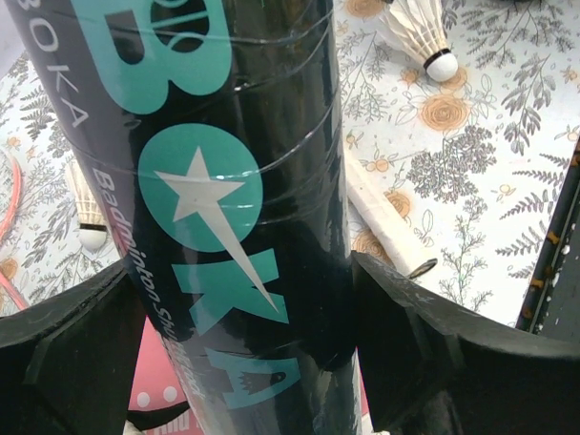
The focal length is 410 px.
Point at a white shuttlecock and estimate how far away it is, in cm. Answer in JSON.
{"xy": [412, 31], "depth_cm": 38.1}
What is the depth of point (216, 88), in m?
0.078
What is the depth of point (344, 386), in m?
0.132
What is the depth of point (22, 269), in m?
0.446
